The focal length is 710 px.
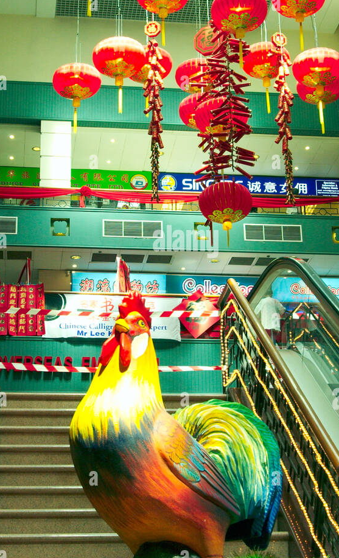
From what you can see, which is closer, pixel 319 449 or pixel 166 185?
pixel 319 449

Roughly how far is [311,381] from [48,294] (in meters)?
7.55

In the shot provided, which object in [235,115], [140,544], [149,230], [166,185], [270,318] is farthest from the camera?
[166,185]

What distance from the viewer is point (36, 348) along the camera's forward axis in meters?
8.74

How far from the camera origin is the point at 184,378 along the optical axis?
836 cm

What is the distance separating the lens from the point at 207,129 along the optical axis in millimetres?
8323

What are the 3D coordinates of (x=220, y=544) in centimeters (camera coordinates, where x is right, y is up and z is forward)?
(21, -109, 295)

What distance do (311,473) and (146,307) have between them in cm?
136

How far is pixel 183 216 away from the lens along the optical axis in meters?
14.9

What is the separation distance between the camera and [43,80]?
53.3 ft

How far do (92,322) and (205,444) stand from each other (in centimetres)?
684

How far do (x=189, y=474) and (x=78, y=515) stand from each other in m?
1.65

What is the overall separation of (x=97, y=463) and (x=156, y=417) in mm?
296

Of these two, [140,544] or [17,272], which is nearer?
[140,544]

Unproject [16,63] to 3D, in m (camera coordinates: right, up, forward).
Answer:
(-3.48, 4.92, 16.32)

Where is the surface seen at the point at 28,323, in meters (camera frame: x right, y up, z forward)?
(-1.91, -0.60, 9.73)

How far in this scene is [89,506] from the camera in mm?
4480

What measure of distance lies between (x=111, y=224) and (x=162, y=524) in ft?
39.3

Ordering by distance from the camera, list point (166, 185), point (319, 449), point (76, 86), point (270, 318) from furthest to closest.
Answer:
point (166, 185), point (76, 86), point (270, 318), point (319, 449)

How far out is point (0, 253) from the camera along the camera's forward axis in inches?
582

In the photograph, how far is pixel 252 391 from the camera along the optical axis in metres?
5.29

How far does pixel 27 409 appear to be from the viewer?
5.53 meters

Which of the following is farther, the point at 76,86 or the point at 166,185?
the point at 166,185
